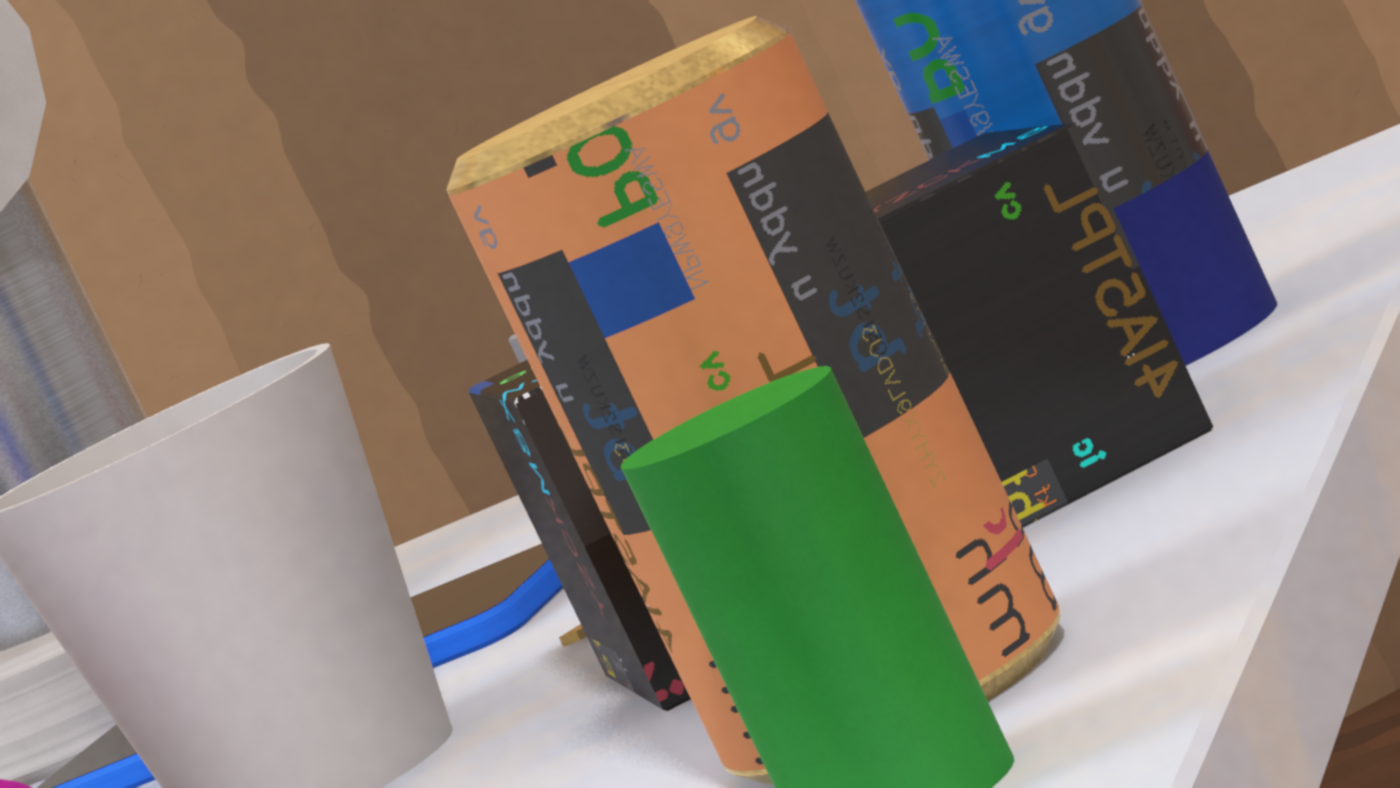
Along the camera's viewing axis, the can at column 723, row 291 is 26 inches out.
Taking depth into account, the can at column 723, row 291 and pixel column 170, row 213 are 108 inches apart.
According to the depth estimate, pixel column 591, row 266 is 26 inches from the camera.
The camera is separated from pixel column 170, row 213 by 132 inches.
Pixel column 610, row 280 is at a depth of 26 inches.
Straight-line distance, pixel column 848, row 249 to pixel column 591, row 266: 2 inches.
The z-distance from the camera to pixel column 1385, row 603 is 141 inches.
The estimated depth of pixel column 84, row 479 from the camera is 33 inches.
